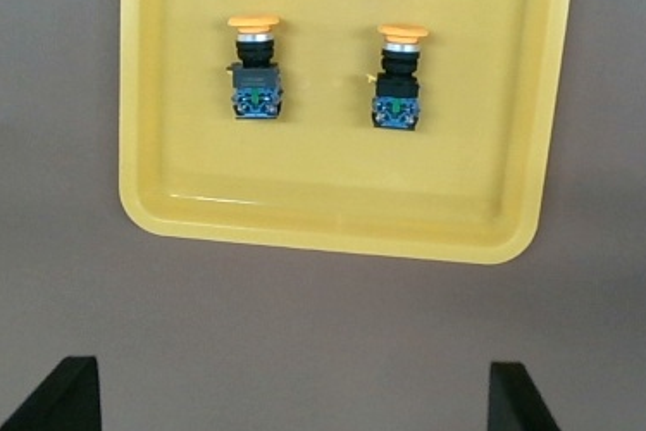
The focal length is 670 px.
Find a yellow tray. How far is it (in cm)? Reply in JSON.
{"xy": [319, 180], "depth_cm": 55.3}
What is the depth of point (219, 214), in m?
0.548
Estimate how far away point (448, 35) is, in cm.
52.4
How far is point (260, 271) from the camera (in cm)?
57.0
